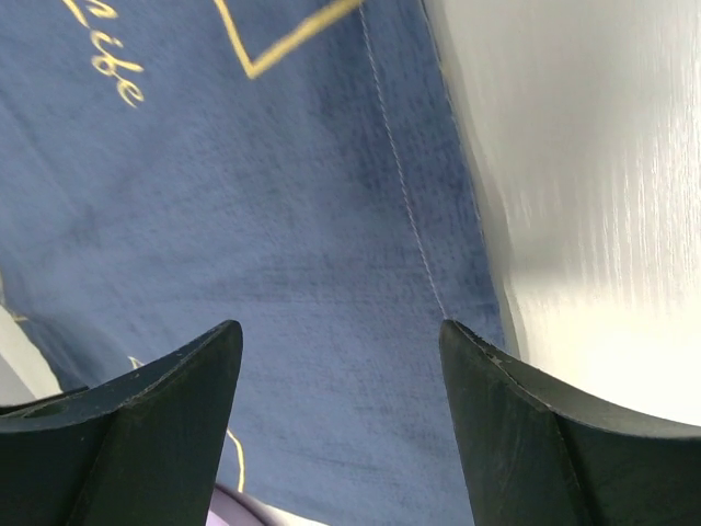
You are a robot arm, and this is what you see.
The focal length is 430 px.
Of the surface at (123, 350) and the surface at (294, 431), the more distant from the viewpoint is the surface at (123, 350).
Of the surface at (25, 343) and the surface at (470, 398), the one sitting further away is the surface at (25, 343).
The camera is separated from the surface at (559, 70) by 11.2 centimeters.
In camera coordinates, the surface at (317, 422) has a depth of 26.4 centimeters.
The depth at the surface at (487, 400) is 9.9 centimeters.
The surface at (470, 398) and the surface at (559, 70) are 8.9 centimeters apart.
